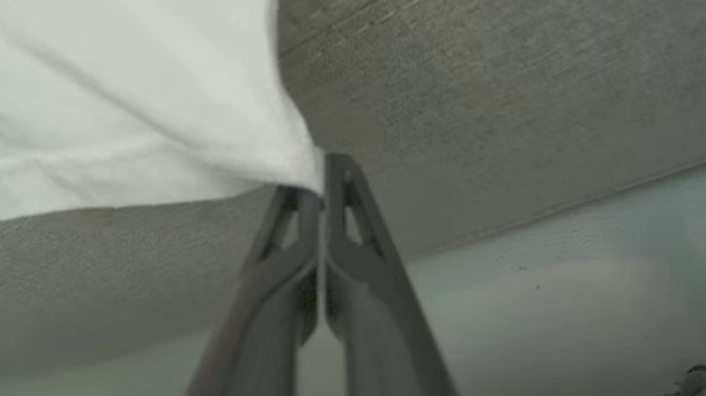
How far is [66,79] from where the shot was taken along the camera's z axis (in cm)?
12.3

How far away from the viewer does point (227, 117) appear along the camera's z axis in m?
0.106

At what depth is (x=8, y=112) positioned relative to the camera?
0.432ft

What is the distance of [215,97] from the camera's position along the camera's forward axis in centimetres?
10.6

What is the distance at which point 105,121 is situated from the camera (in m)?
0.123

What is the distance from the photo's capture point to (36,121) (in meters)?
0.131

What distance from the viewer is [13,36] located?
4.93 inches

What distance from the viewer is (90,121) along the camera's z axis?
125mm

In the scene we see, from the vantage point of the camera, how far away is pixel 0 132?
13.8cm
